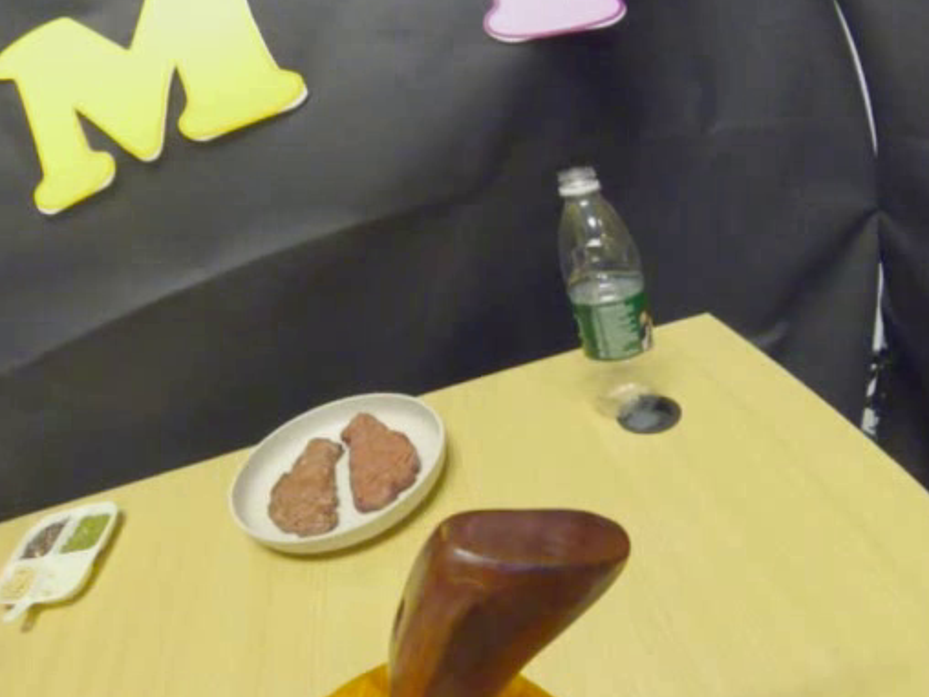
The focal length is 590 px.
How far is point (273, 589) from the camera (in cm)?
41.7
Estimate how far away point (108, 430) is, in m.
0.687
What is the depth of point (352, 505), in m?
0.474
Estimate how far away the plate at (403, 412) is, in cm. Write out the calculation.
Physical size ≈ 20.1 cm
Edges: (232, 514), (443, 435)
Apparent size = √((443 − 232)² + (514 − 435)²) = 225 px
Distance = focal length × physical size ÷ apparent size = 590 × 20.1 ÷ 225 = 52.7 cm
